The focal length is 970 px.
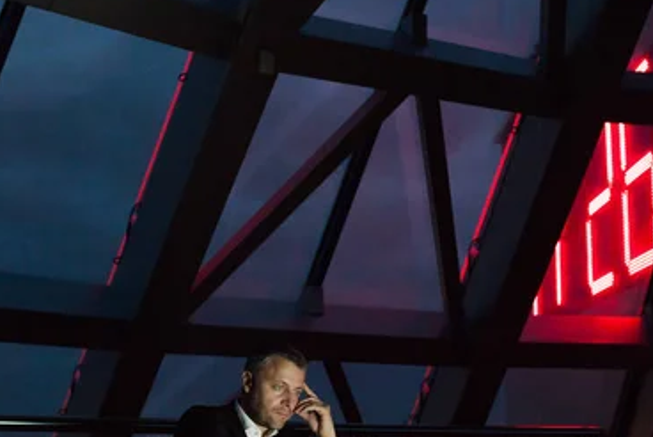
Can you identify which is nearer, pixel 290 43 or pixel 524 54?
pixel 290 43

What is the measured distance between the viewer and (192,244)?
613 cm

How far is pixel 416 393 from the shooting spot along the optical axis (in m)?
8.31

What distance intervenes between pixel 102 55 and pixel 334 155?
1605 millimetres

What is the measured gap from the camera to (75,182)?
6.32 meters

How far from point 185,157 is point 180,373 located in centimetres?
218

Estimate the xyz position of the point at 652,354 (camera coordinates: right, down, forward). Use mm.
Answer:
(2717, 1132, 8003)

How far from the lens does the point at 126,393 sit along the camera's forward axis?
6.72 m

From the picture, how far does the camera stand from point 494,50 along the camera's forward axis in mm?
6946

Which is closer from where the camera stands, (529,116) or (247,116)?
(247,116)

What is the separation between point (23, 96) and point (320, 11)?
1.93 m

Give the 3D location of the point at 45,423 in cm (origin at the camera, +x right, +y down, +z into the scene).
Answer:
(-104, 76, 359)

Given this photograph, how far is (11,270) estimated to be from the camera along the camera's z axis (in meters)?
6.38

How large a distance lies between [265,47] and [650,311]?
177 inches

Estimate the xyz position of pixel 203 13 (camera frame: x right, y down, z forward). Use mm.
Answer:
(-675, -1121, 5345)

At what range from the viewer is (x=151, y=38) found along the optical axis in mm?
5346

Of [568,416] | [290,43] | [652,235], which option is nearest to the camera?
[290,43]

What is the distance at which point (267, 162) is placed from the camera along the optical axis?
6.68 meters

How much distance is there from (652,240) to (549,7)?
190 cm

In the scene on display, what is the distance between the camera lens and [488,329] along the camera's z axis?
24.2 ft

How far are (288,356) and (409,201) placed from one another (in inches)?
184

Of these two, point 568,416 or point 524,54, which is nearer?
point 524,54

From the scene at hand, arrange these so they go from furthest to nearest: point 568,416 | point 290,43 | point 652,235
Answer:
point 568,416 → point 652,235 → point 290,43
